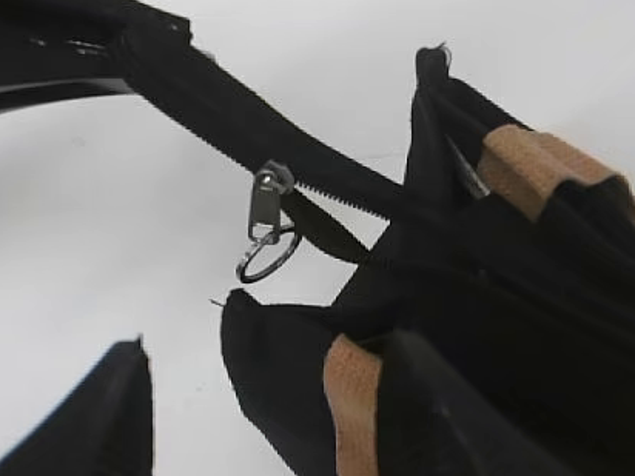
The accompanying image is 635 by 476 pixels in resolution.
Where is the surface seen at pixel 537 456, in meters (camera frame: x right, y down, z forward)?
(0.024, 0.024, 0.086)

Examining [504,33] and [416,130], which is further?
[504,33]

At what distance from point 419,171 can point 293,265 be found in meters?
0.18

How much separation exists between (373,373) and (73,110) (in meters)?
0.35

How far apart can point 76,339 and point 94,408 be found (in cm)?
35.9

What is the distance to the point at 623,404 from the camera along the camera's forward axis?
0.20m

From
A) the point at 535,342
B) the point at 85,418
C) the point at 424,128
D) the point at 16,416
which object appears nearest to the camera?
the point at 85,418

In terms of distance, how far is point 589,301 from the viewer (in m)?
0.21

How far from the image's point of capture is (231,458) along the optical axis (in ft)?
1.29

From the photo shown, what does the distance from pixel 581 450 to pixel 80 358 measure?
30.4cm

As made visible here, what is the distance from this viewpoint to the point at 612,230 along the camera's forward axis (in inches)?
9.09

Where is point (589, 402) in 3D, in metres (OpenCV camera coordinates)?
(0.070, 0.043, 0.201)

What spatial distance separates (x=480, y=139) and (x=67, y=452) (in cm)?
18.0

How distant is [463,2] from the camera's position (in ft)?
1.52

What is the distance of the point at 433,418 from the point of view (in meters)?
0.09

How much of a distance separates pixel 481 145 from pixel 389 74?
0.23 metres

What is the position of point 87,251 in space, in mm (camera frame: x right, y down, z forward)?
(-139, 8, 449)

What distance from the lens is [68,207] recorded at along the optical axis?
18.21 inches

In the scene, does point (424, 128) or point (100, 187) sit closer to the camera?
point (424, 128)

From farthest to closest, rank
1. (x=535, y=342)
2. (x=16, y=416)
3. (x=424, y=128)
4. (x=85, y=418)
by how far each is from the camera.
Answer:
(x=16, y=416) → (x=424, y=128) → (x=535, y=342) → (x=85, y=418)

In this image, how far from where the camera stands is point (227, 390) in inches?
16.00

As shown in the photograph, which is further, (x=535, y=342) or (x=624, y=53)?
(x=624, y=53)

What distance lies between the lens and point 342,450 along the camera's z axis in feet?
0.85
